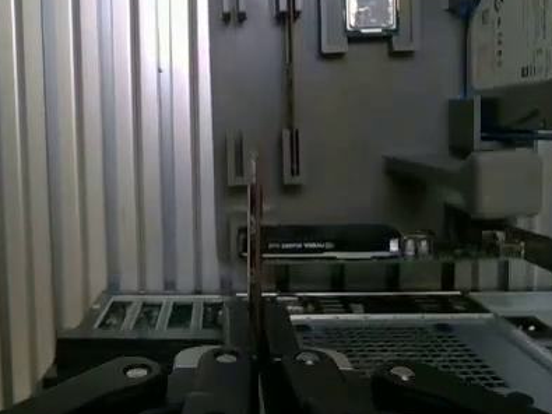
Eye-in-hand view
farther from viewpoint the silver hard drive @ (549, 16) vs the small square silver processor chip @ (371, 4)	small square silver processor chip
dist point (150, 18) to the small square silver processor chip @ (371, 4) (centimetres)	14.6
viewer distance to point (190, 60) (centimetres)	36.6
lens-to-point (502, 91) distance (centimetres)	33.4
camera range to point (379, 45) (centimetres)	36.9
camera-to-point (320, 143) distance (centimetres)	37.5
